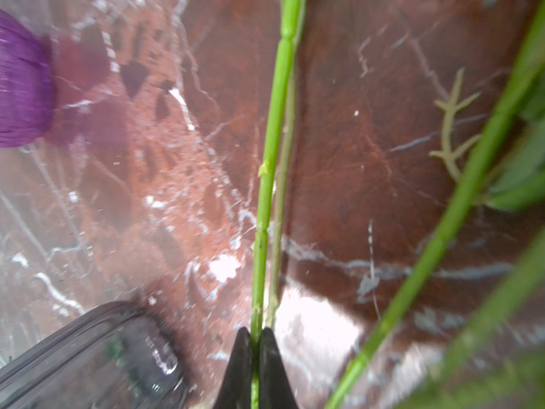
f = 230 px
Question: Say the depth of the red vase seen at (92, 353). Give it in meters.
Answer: 0.126 meters

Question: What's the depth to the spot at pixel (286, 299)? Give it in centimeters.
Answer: 11.9 centimeters

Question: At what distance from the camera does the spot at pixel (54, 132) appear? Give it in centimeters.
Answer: 19.7 centimeters

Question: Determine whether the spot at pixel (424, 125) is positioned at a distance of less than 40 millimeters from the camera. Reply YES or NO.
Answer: NO

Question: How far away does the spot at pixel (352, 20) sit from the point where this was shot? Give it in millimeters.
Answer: 92 millimeters

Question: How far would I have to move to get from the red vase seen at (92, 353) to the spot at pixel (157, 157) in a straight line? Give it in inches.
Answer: 4.6 inches

